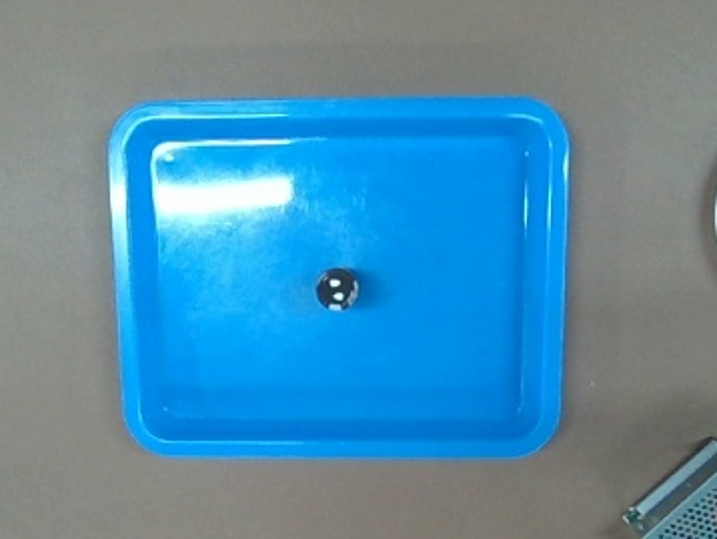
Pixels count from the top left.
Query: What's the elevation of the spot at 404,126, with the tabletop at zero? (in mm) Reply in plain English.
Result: The spot at 404,126 is 16 mm above the tabletop.
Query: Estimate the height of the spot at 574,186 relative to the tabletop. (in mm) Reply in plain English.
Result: Measured up from the tabletop, the spot at 574,186 is at 0 mm.
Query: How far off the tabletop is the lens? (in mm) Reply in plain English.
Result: The camera is 608 mm above the tabletop.
